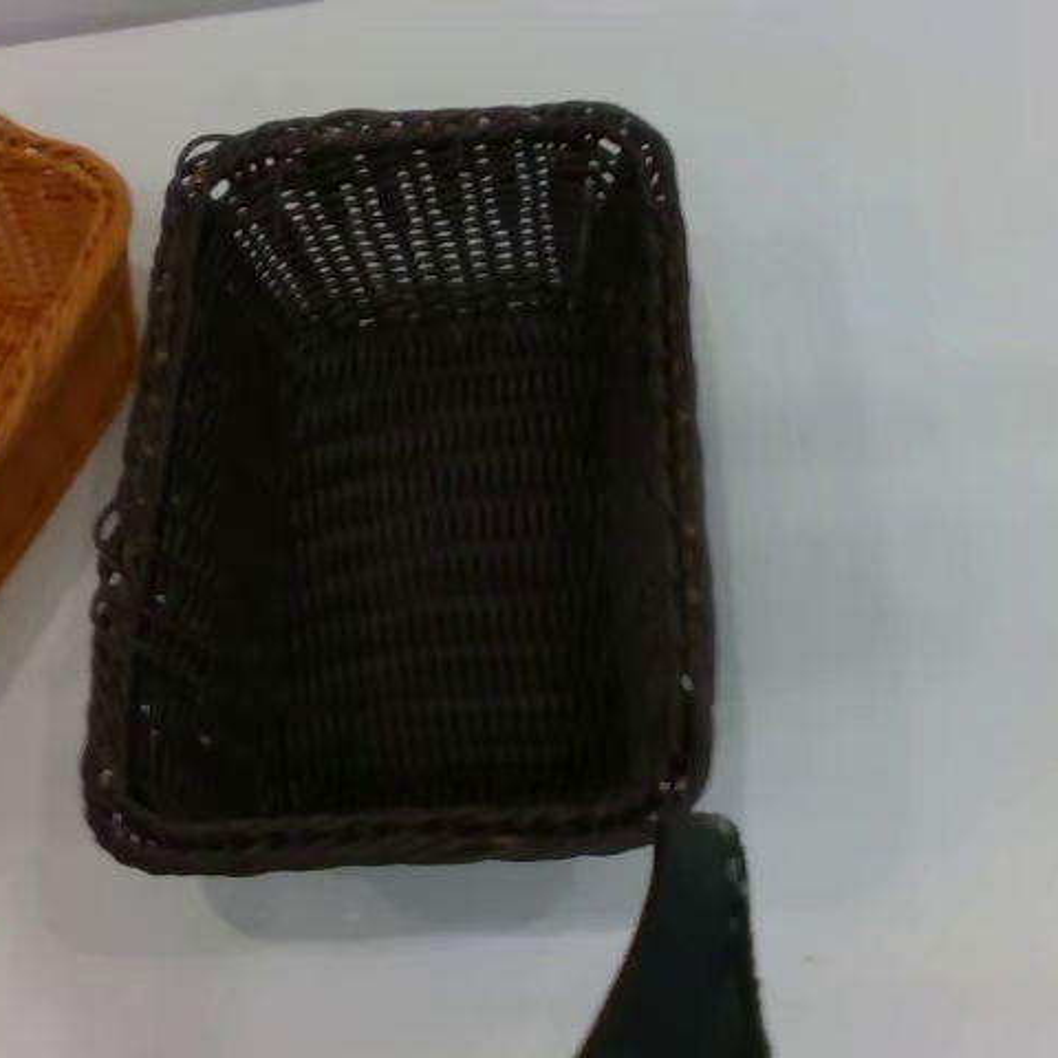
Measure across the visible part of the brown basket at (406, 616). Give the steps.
True size ≈ 20.4 cm
Edge pixels: (118, 500), (699, 478)
Size in pixels = √((699 − 118)² + (500 − 478)²) = 581 px
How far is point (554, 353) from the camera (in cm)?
58.7
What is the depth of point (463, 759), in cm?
50.3
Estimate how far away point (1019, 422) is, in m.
0.545
